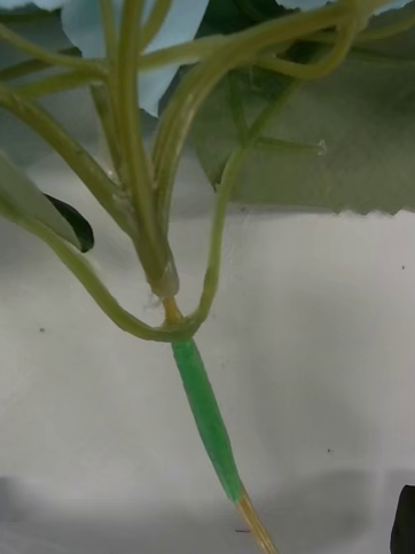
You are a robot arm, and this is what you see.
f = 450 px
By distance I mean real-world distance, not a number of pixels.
Operator: What distance is there between the spot at x=217, y=524 and the spot at x=212, y=375?
Robot: ~4.2 cm
Operator: What's the depth of the spot at x=212, y=375 in this frame?
Robot: ~10.1 cm
Operator: Roughly how far is the spot at x=187, y=467 from the spot at x=339, y=280 in the actual scene?
Robot: ~5.7 cm
